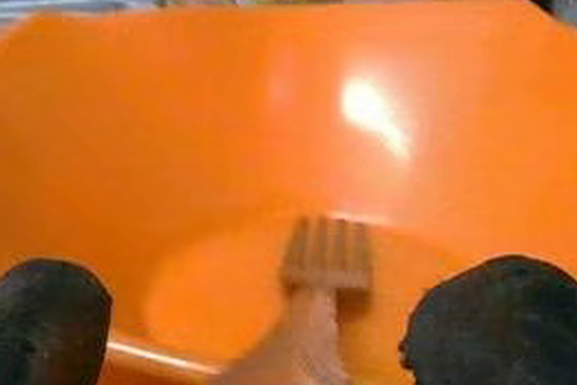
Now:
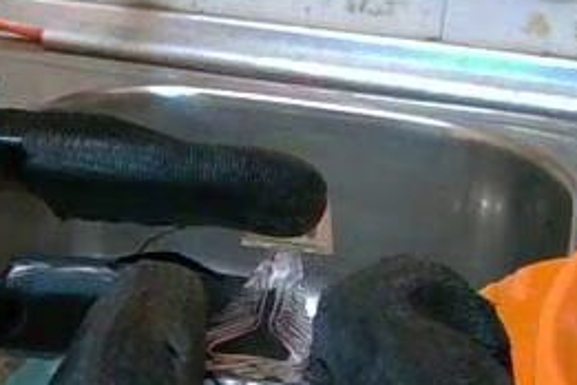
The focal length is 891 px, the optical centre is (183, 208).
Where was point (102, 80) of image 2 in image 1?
out of view
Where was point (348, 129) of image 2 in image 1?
out of view
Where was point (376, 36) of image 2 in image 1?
out of view
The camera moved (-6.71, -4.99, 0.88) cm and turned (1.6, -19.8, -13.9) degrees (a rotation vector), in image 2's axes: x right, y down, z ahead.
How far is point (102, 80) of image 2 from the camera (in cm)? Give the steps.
Match in image 1: out of view, so can't triangulate
Estimated depth ≈ 62.3 cm
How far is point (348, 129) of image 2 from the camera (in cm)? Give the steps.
Match in image 1: out of view, so can't triangulate
Estimated depth ≈ 55.8 cm
